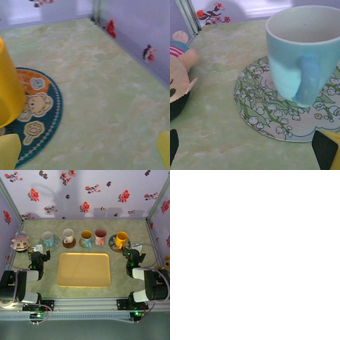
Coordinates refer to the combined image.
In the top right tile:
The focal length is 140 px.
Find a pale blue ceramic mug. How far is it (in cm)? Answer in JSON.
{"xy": [306, 53], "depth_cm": 12.1}
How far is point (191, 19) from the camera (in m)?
0.46
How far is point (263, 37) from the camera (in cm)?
33.9
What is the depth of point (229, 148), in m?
0.17
